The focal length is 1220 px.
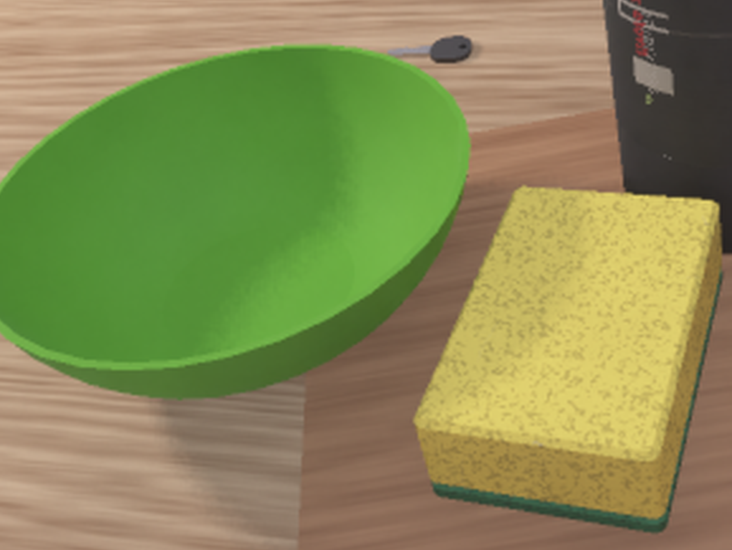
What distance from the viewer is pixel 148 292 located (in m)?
0.48

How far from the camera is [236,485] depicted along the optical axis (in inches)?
16.17

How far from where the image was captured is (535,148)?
0.51 m

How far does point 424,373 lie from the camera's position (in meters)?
0.43

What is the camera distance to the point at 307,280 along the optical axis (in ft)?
1.54

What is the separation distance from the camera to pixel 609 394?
0.35 metres

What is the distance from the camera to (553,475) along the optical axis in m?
0.36

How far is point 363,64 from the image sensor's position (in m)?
0.49

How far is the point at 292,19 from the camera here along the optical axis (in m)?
0.64
